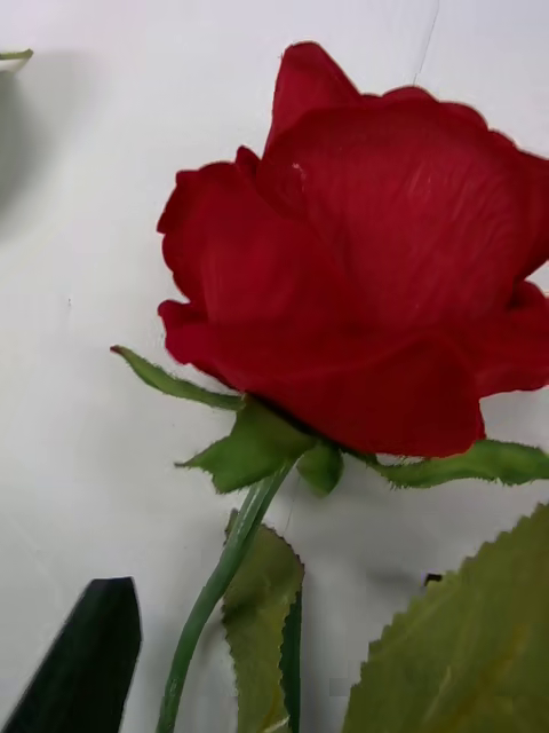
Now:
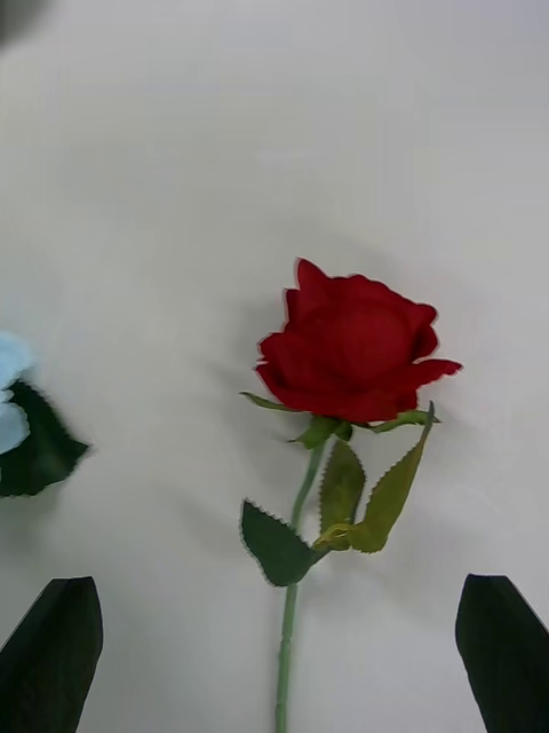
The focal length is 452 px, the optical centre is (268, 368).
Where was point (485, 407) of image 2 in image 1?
out of view
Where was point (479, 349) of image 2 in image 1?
out of view
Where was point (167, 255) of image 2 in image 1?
out of view
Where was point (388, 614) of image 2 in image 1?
out of view
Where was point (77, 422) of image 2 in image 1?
out of view
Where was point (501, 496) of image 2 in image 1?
out of view
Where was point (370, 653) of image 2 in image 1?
out of view
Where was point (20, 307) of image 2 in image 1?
out of view
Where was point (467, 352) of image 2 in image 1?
out of view
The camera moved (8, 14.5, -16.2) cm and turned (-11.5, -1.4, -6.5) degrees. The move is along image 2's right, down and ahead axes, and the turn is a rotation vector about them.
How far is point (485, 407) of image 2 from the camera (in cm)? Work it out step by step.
Match in image 1: out of view, so can't triangulate
Depth: about 22.9 cm
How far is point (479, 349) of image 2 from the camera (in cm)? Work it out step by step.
Match in image 1: out of view, so can't triangulate
Depth: about 23.3 cm
